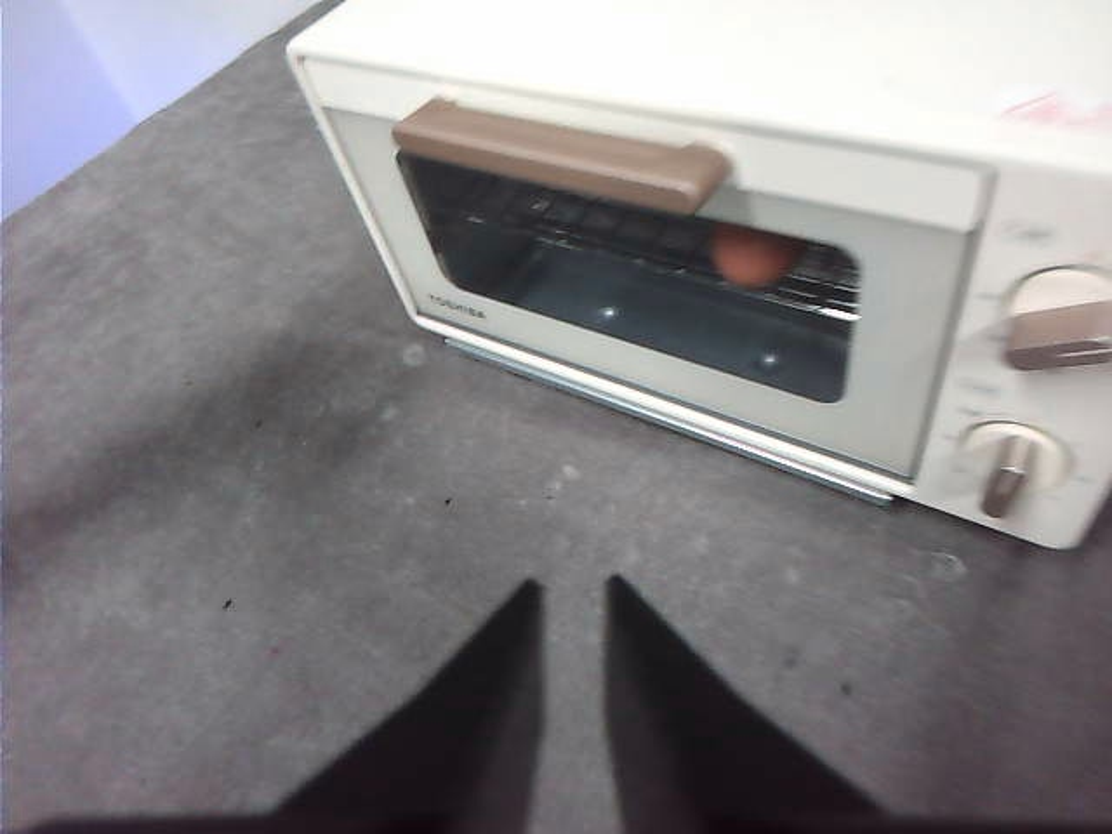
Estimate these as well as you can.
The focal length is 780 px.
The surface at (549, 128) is 18.7 centimeters above the counter.
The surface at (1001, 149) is 20.1 centimeters above the counter.
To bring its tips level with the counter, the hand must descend 22.9 centimeters.
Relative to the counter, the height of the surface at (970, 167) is 19.5 centimeters.
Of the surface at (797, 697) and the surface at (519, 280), the surface at (519, 280) is higher.
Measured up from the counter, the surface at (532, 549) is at 0.0 centimeters.
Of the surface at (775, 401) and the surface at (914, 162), the surface at (775, 401) is lower.
